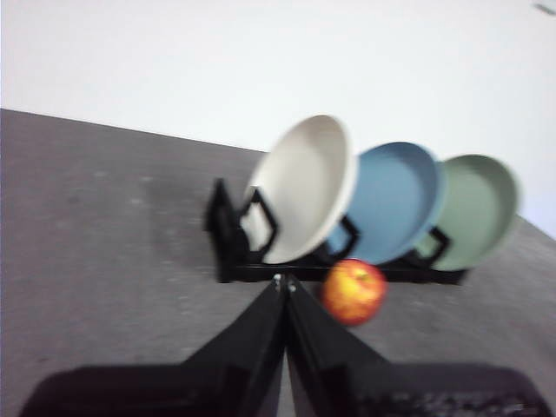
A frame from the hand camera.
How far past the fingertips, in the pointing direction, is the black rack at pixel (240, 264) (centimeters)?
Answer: 30.7 cm
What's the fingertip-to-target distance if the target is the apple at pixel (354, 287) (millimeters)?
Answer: 321 mm
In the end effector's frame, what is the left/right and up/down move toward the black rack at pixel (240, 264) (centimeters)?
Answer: Left: 5.3 cm, down: 15.7 cm
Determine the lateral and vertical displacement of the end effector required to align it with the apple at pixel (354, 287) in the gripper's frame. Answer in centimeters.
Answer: Right: 7.7 cm, down: 16.3 cm
